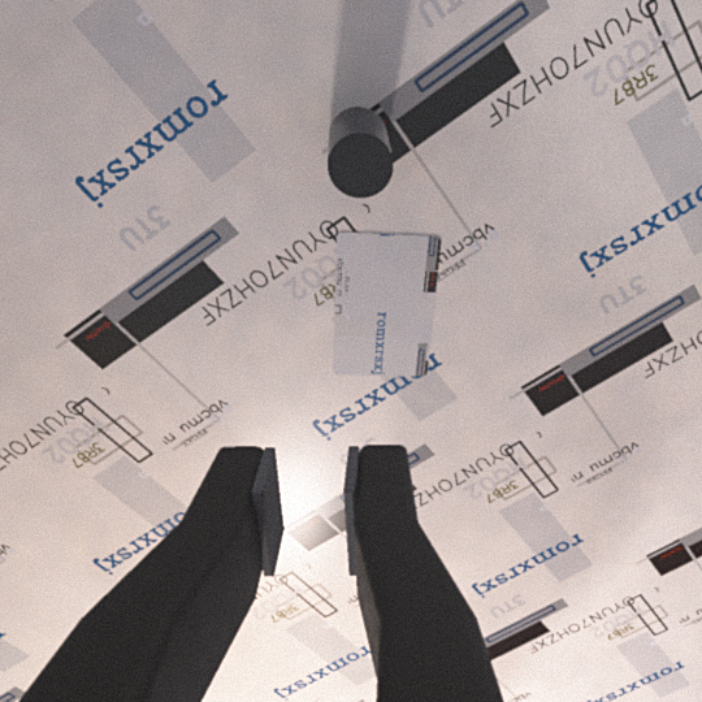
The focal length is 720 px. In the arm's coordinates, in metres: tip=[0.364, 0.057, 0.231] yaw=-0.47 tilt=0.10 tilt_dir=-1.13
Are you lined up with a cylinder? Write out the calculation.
Cylinder: at (359, 154)
Spot straight below the gripper: (329, 171)
Error right in the picture ≈ 0.014 m
Error up in the picture ≈ 0.022 m
Picture right, in the arm's axes = (cos(yaw), sin(yaw)) = (cos(-0.47), sin(-0.47)) = (0.892, -0.453)
Picture up, in the arm's axes = (-sin(yaw), cos(yaw)) = (0.453, 0.892)
Move = error right · picture right + error up · picture up = 0.014 · (0.892, -0.453) + 0.022 · (0.453, 0.892) = (0.022, 0.013) m
Goal = tip + move = (0.364, 0.057) + (0.022, 0.013) = (0.386, 0.070) m
Distance to move = √(0.022² + 0.013²) = 0.026 m
Lined up (within 0.02 m)? 0.026 ≥ 0.02, so no
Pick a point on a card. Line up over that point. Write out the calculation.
Card: at (384, 303)
Spot straight below the gripper: (329, 171)
Error right in the picture ≈ 0.024 m
Error up in the picture ≈ -0.073 m
Picture right, in the arm's axes = (cos(yaw), sin(yaw)) = (cos(-0.47), sin(-0.47)) = (0.892, -0.453)
Picture up, in the arm's axes = (-sin(yaw), cos(yaw)) = (0.453, 0.892)
Move = error right · picture right + error up · picture up = 0.024 · (0.892, -0.453) + (-0.073) · (0.453, 0.892) = (-0.012, -0.076) m
Goal = tip + move = (0.364, 0.057) + (-0.012, -0.076) = (0.352, -0.019) m
Distance to move = √((-0.012)² + (-0.076)²) = 0.077 m
Lined up before the move (within 0.02 m)? 0.077 ≥ 0.02, so no
